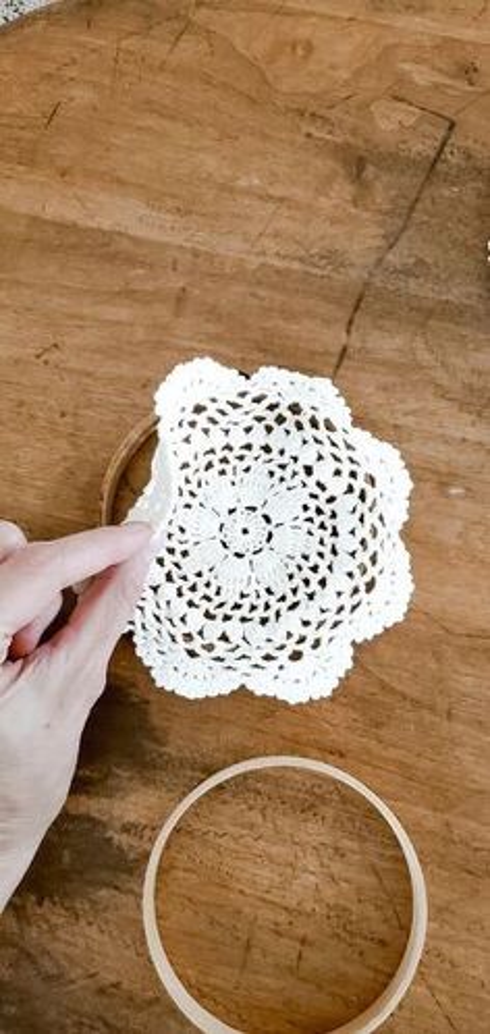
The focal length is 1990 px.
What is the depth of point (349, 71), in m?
1.103
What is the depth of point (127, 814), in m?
0.992
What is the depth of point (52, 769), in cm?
97.8
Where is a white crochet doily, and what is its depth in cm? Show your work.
Pixel: (266, 534)
Edges: (262, 692), (270, 368)
Span in the image = √((270 − 262)² + (692 − 368)²) = 324 px
Real span ≈ 17.0 cm
Depth = focal length × real span / span in the image = 1990 × 17.0 / 324 = 104.4 cm
